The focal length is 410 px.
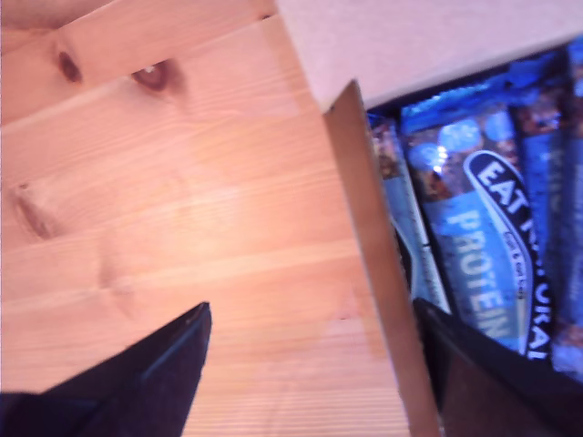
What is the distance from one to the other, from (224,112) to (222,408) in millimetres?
210

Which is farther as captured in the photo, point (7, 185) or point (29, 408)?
point (7, 185)

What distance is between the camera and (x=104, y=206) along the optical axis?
308mm

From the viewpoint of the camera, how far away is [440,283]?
16.6cm

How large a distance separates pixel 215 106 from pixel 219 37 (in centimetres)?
4.1

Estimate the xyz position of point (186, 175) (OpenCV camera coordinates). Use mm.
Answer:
(-76, -33, 280)

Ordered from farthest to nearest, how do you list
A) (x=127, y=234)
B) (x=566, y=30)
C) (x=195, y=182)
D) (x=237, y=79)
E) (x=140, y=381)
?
(x=127, y=234)
(x=195, y=182)
(x=237, y=79)
(x=566, y=30)
(x=140, y=381)

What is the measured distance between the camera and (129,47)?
10.97 inches

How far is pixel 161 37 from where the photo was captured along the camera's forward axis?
0.883 ft

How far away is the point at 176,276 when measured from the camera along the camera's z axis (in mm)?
297

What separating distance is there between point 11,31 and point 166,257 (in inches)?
8.30

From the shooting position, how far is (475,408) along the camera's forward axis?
94mm

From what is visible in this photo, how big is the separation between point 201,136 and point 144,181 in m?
0.058

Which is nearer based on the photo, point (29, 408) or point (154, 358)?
point (29, 408)

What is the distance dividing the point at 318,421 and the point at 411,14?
249 millimetres

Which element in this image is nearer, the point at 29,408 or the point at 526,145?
the point at 29,408

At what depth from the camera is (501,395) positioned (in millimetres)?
84

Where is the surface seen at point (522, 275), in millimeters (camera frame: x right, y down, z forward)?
(86, 20, 159)

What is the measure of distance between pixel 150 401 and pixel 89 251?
0.262 m

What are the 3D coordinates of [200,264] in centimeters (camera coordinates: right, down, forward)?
(-6.8, 2.9, 28.8)

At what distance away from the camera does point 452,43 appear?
12.9 cm

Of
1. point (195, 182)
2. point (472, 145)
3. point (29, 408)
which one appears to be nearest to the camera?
point (29, 408)

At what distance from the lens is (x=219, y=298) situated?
288 millimetres
